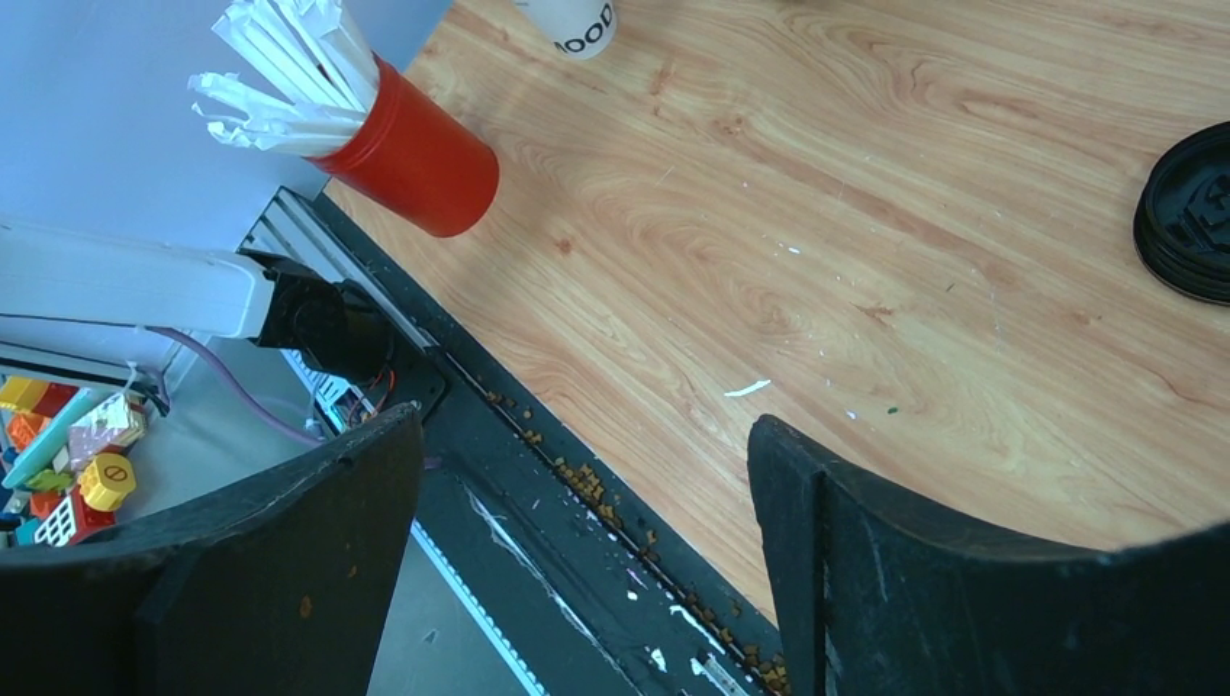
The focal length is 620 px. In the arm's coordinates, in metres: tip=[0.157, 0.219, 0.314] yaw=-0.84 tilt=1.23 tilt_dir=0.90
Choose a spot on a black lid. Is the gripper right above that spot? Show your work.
Black lid: pixel (1185, 199)
Spot straight below the gripper: (802, 499)
Offset right in the image ≈ 0.219 m
Offset up in the image ≈ 0.147 m
Image right, in the arm's axes = (cos(yaw), sin(yaw)) = (cos(-0.84), sin(-0.84)) = (0.667, -0.745)
Image up, in the arm's axes = (-sin(yaw), cos(yaw)) = (0.745, 0.667)
Move = offset right × image right + offset up × image up = 0.219 × (0.667, -0.745) + 0.147 × (0.745, 0.667) = (0.256, -0.065) m
Goal = tip + move = (0.157, 0.219) + (0.256, -0.065) = (0.413, 0.154) m
Distance to move = √(0.256² + (-0.065)²) = 0.264 m
Lined up (within 0.02 m)? 0.264 ≥ 0.02, so no
